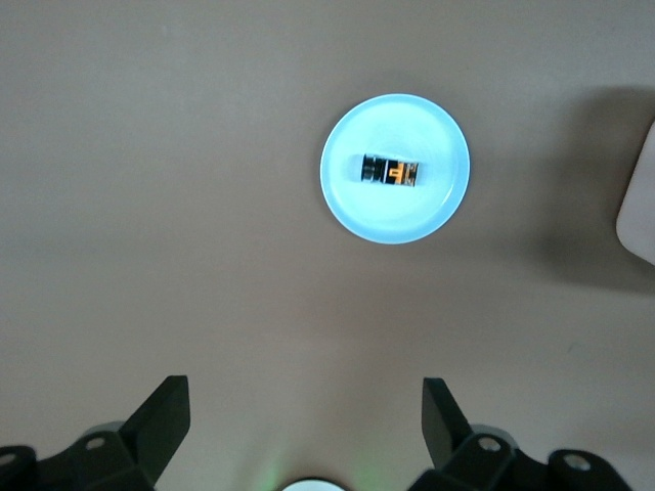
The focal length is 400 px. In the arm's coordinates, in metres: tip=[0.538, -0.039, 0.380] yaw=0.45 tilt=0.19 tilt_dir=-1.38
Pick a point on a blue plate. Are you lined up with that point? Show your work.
Blue plate: pixel (401, 127)
Going straight down, the gripper lands at: (336, 219)
Error right in the picture: about 0.083 m
Error up in the picture: about 0.119 m
Picture right, in the arm's axes = (cos(yaw), sin(yaw)) = (cos(0.45), sin(0.45)) = (0.900, 0.435)
Picture up, in the arm's axes = (-sin(yaw), cos(yaw)) = (-0.435, 0.900)
Move = error right * picture right + error up * picture up = 0.083 * (0.900, 0.435) + 0.119 * (-0.435, 0.900) = (0.023, 0.143) m
Goal = tip + move = (0.538, -0.039) + (0.023, 0.143) = (0.561, 0.104) m
Length of the move = sqrt(0.023^2 + 0.143^2) = 0.145 m
Lined up (within 0.02 m)? 0.145 >= 0.02, so no
